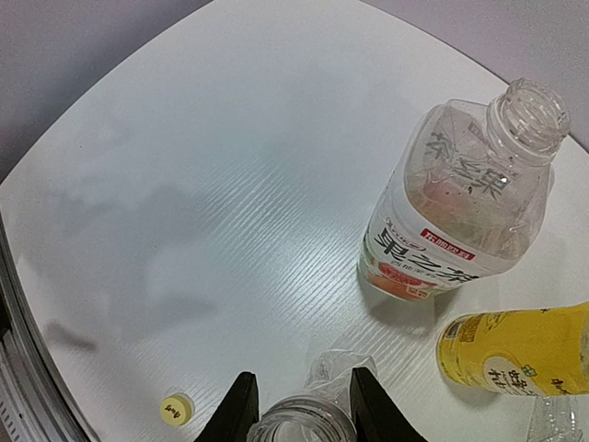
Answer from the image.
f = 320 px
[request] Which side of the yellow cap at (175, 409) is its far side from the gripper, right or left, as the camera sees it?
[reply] Left.
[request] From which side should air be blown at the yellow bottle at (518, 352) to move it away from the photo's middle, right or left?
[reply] Left.
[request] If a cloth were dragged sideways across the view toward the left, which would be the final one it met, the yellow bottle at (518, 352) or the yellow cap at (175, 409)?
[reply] The yellow cap.
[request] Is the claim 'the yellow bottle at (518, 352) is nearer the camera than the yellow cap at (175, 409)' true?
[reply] Yes.
